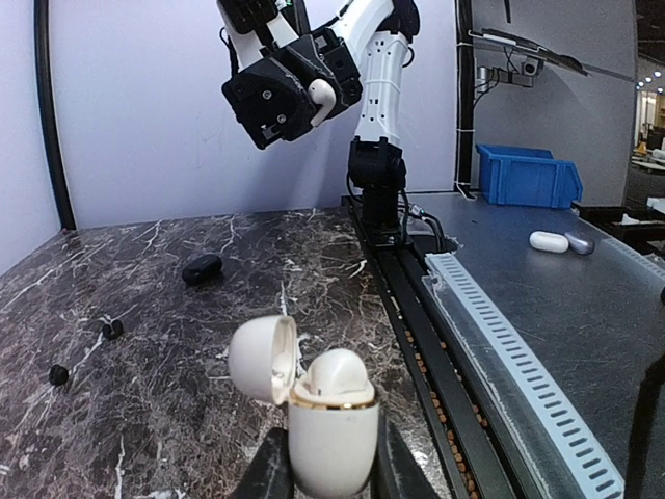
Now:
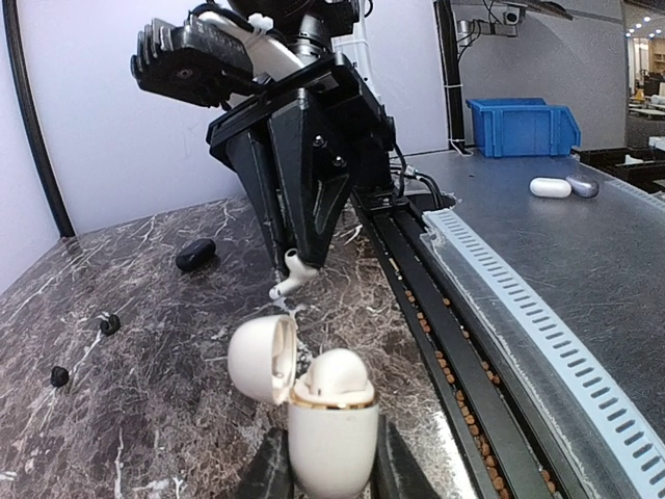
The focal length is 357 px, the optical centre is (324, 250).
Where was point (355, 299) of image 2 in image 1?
[358, 334]
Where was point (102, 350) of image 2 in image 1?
[103, 354]
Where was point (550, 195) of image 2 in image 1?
[548, 250]
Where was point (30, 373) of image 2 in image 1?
[27, 367]
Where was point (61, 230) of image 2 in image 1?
[63, 221]
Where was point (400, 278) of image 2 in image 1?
[400, 317]
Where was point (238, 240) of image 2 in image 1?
[244, 260]
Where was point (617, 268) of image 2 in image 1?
[604, 327]
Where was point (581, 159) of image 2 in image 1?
[580, 214]
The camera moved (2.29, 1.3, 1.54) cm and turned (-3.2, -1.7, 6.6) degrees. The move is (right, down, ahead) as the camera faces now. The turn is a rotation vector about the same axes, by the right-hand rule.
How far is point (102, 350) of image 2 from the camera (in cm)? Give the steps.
Same point in image 1: (103, 354)
Lens distortion: too large to triangulate
Depth by eye ≈ 31.8 cm
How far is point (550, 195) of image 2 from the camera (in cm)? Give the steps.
Same point in image 1: (548, 250)
Lens distortion: too large to triangulate
Depth by eye ≈ 46.0 cm
